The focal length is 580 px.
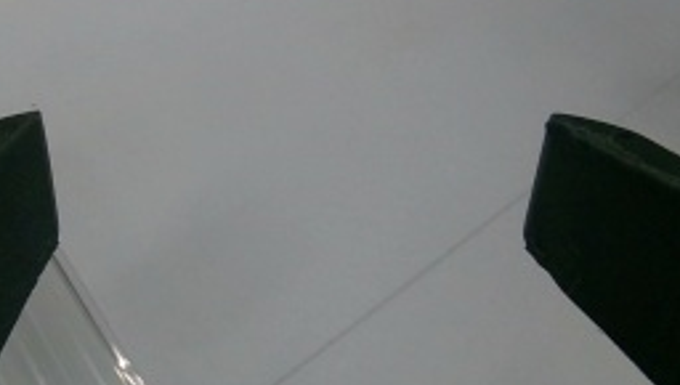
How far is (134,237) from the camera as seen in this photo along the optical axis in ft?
0.718

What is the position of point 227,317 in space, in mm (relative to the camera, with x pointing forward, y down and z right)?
(213, 47, -43)

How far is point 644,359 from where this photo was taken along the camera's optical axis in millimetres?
84

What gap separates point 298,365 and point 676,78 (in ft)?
1.194

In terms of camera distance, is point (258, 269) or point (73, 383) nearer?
point (73, 383)

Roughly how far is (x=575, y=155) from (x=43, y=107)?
227mm

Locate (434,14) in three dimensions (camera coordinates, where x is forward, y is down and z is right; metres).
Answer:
(0.390, -0.116, 0.060)

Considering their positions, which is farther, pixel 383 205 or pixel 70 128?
pixel 383 205

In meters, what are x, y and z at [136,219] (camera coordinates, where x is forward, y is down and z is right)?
(0.224, 0.011, -0.082)

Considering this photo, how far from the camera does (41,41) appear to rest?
267 millimetres

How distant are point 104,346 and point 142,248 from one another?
0.049 m

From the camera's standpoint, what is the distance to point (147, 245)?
0.219 meters

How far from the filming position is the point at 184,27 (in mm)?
305

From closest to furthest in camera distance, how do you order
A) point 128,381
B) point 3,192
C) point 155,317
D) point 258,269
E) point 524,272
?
point 3,192, point 128,381, point 155,317, point 258,269, point 524,272

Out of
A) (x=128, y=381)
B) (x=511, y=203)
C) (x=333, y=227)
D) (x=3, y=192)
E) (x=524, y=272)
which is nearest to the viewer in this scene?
(x=3, y=192)

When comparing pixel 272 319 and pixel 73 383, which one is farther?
pixel 272 319

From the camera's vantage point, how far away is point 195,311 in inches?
8.25

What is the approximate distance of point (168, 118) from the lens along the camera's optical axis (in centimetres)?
26.3

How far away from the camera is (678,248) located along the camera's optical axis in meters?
0.078

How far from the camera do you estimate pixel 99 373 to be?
0.184 metres

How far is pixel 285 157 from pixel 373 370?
0.104 meters

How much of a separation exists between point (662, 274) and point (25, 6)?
0.302 metres

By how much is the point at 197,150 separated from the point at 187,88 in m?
0.040
